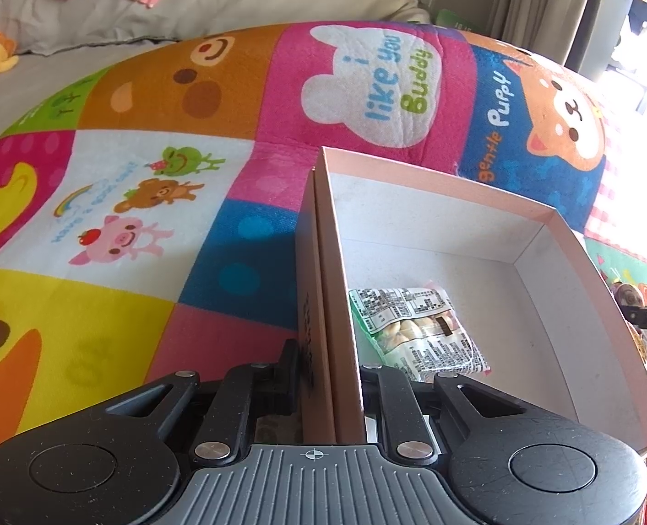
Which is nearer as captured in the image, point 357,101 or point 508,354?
point 508,354

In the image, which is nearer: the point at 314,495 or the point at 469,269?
the point at 314,495

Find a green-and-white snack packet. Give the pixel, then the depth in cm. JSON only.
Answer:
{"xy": [417, 328], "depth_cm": 17.5}

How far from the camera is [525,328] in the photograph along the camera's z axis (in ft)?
0.68

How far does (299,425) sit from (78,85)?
42.2cm

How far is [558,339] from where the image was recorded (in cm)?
20.2

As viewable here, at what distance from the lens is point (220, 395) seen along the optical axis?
7.9 cm

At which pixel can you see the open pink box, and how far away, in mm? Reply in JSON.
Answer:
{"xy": [449, 195], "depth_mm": 205}

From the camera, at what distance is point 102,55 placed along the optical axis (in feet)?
2.15

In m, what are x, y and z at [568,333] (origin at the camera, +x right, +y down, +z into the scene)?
(0.175, 0.049, 0.196)

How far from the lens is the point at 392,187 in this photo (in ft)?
0.65

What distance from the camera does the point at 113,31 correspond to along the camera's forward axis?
69.7 centimetres

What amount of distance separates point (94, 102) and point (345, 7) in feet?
2.30

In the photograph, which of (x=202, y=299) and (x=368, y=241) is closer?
(x=202, y=299)

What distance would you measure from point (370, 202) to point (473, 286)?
0.298 feet

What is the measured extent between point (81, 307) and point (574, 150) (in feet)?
1.55

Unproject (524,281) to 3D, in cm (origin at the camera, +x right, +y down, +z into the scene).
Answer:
(15.8, 1.5, 23.9)

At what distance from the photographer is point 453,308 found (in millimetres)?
191

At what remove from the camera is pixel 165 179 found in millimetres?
265
